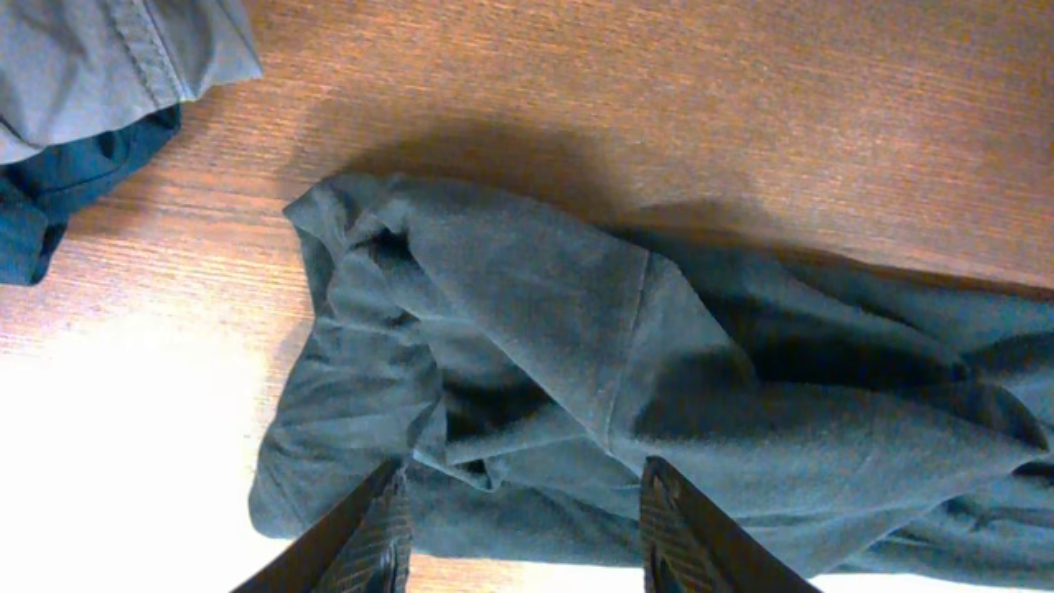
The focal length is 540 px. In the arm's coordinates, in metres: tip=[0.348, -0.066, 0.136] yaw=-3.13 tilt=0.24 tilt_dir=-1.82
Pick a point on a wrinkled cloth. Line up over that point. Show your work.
Wrinkled cloth: pixel (539, 348)
Where the gripper would land: (510, 338)
Error right in the image ~ 0.010 m
Error up in the image ~ -0.003 m
Image right, in the arm's axes = (cos(yaw), sin(yaw)) = (cos(-3.13), sin(-3.13)) = (-1.000, -0.012)
Image up, in the arm's axes = (-sin(yaw), cos(yaw)) = (0.012, -1.000)
Move = error right * image right + error up * image up = 0.010 * (-1.000, -0.012) + (-0.003) * (0.012, -1.000) = (-0.010, 0.003) m
Goal = tip + move = (0.348, -0.066) + (-0.010, 0.003) = (0.338, -0.063) m
Length of the move = sqrt((-0.010)**2 + 0.003**2) = 0.010 m
Already lined up (within 0.02 m)? 0.010 < 0.02, so yes
